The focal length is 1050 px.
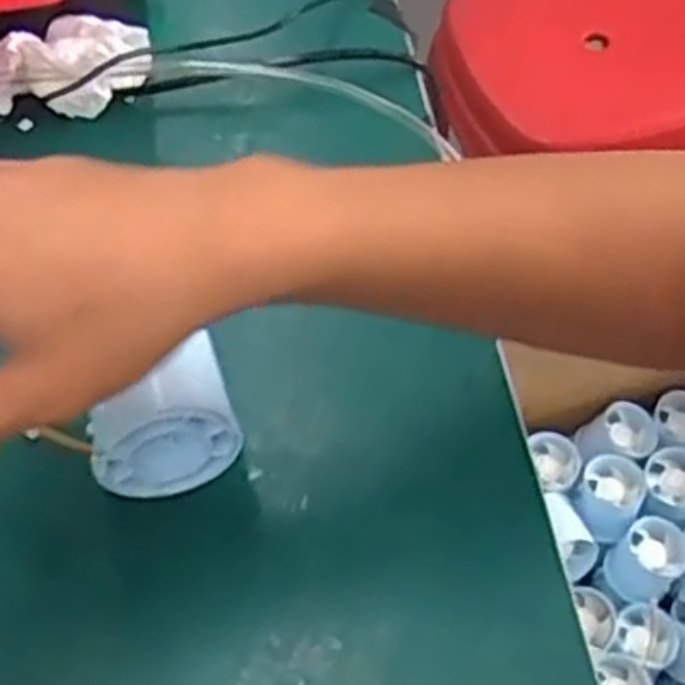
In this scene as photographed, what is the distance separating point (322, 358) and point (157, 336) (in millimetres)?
128

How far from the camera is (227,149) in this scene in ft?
1.783

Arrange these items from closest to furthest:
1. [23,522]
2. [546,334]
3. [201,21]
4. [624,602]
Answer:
[546,334], [23,522], [201,21], [624,602]

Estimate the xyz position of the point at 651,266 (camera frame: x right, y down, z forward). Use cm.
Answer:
(10.7, -2.6, 35.6)

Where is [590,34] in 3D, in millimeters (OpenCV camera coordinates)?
(234, -291, 966)

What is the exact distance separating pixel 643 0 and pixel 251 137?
0.588m

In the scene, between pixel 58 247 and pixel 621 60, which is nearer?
pixel 58 247

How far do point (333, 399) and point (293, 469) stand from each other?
3.3 cm

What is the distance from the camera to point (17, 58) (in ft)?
1.744

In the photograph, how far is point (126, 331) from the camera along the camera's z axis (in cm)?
31.7

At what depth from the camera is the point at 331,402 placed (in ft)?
1.436

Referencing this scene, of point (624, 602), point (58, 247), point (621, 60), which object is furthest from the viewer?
point (621, 60)

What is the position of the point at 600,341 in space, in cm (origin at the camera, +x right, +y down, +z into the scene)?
(9.3, 0.0, 37.2)

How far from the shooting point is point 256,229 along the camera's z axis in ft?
1.043

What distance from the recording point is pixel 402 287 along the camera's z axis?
34.0 cm

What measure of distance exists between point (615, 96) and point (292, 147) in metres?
0.498

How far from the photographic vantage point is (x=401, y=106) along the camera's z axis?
51.9 cm

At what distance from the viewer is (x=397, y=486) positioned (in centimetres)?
43.3

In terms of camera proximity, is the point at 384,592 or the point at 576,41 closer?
the point at 384,592

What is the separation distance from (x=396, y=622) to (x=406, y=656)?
0.044 ft

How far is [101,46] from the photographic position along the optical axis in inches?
21.11

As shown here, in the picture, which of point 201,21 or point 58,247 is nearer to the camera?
point 58,247

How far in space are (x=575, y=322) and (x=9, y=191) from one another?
193 mm
